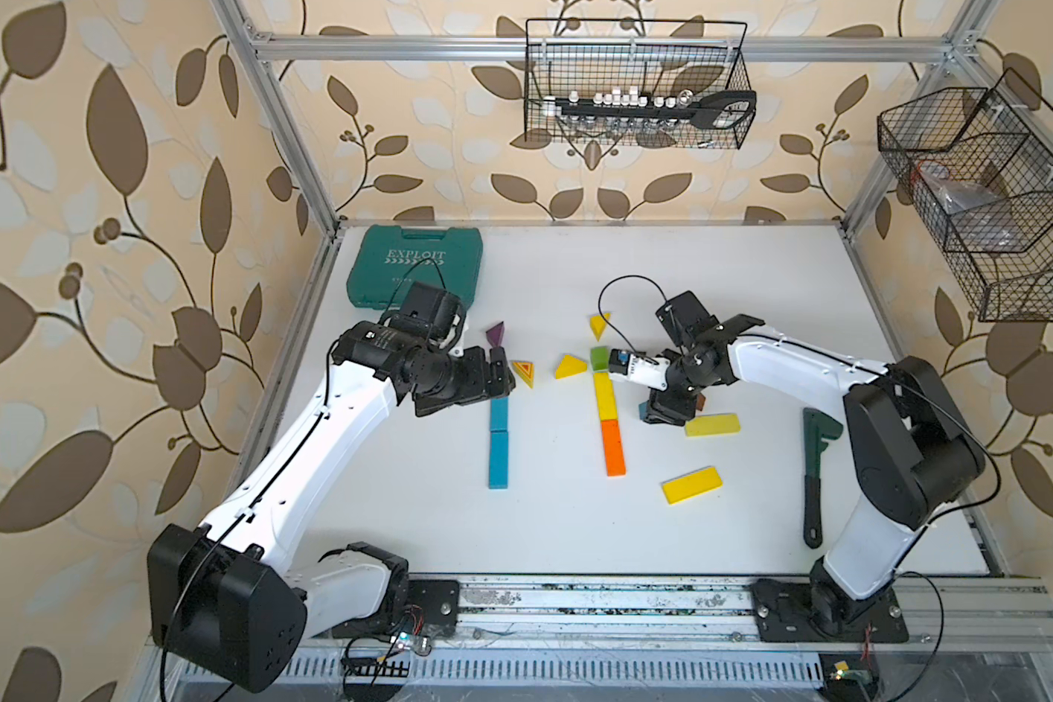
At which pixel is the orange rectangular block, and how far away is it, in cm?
(612, 440), 90.5 cm
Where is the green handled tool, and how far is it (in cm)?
(818, 430), 90.4 cm
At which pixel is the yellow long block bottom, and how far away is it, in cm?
(682, 488), 86.1 cm
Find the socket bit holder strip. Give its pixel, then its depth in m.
(703, 110), 0.842 m
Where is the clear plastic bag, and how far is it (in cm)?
(952, 195), 74.1 cm
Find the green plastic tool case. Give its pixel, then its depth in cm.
(389, 263), 109.6 cm
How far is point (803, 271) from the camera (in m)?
1.139
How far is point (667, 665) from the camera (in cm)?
71.7
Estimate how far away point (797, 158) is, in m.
1.121
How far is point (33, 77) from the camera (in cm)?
58.2
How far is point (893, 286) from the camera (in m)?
1.170
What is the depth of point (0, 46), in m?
0.542
